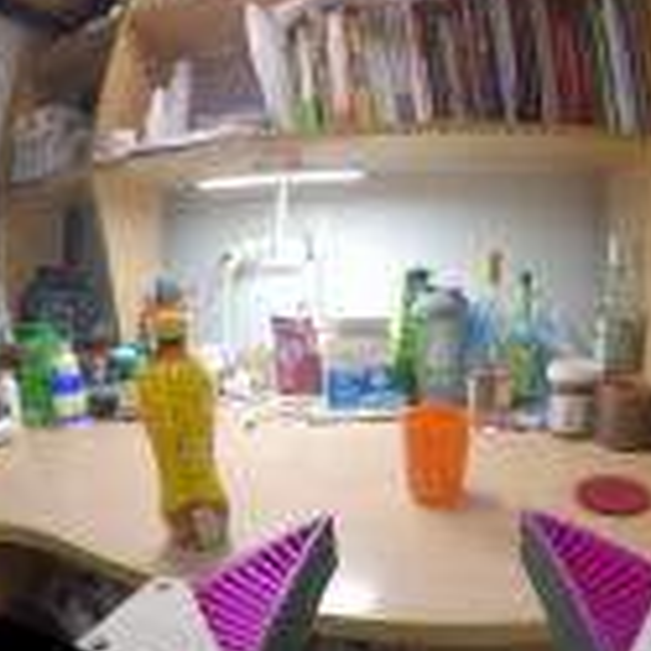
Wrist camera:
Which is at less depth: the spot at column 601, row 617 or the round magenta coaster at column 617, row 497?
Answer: spot at column 601, row 617
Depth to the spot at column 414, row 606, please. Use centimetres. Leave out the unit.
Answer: 29.1
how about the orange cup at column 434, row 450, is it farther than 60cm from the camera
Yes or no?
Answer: no
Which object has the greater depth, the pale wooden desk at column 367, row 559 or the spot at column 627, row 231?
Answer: spot at column 627, row 231
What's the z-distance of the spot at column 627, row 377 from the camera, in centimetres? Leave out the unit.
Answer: 57.5
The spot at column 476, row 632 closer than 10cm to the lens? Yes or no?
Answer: no
